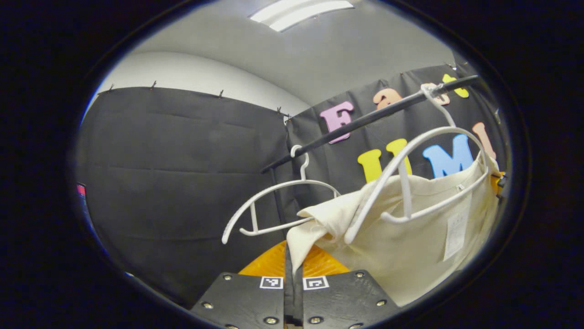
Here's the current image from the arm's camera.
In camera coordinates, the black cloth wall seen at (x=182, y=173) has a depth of 59 centimetres.
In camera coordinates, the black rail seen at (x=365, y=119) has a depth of 23 centimetres.
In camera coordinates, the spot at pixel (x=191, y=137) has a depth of 69 centimetres.
